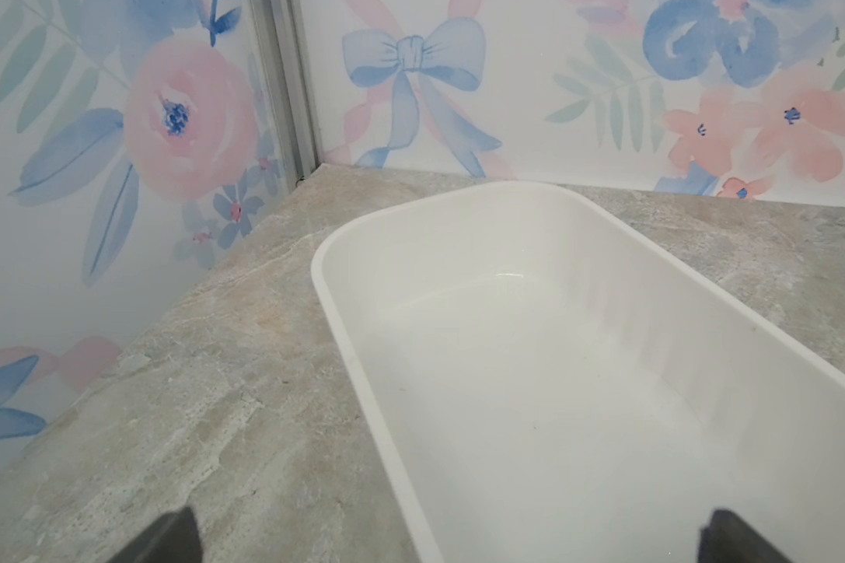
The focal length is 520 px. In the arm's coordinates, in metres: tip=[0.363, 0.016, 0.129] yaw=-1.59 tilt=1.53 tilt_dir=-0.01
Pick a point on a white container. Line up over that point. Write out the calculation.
White container: pixel (586, 403)
Where the gripper would land: below the image
Error right in the image ≈ 0.069 m
Error up in the image ≈ 0.138 m
Image right, in the arm's axes = (cos(yaw), sin(yaw)) = (cos(-1.59), sin(-1.59)) = (-0.019, -1.000)
Image up, in the arm's axes = (-sin(yaw), cos(yaw)) = (1.000, -0.019)
Move = error right × image right + error up × image up = 0.069 × (-0.019, -1.000) + 0.138 × (1.000, -0.019) = (0.137, -0.072) m
Target = tip + move = (0.363, 0.016) + (0.137, -0.072) = (0.500, -0.056) m
Distance to move = √(0.137² + (-0.072)²) = 0.155 m
Lined up before moving (within 0.02 m)? 0.155 ≥ 0.02, so no
